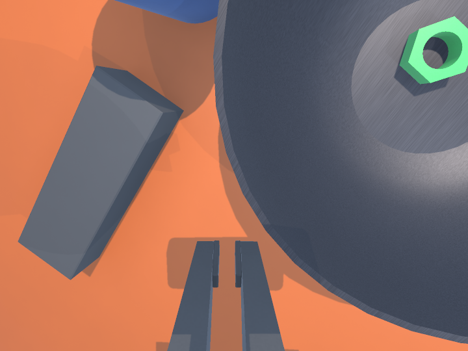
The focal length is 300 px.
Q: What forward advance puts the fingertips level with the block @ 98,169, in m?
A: ~0.066 m
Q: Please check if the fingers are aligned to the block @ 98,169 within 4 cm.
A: no
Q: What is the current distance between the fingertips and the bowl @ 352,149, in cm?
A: ~9.6 cm
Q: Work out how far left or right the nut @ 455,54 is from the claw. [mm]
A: right by 110 mm
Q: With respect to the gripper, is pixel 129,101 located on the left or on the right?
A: left
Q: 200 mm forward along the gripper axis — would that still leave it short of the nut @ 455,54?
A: no
